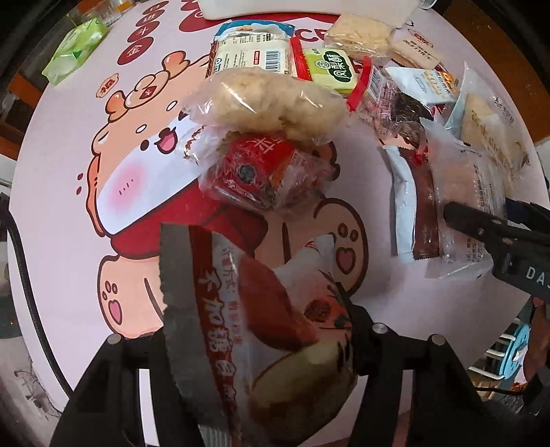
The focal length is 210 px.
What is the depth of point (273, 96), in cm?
9.4
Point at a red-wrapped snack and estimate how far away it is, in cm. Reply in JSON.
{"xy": [261, 172], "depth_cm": 9.8}
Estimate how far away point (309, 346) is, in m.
0.06
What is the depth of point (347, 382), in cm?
6.2
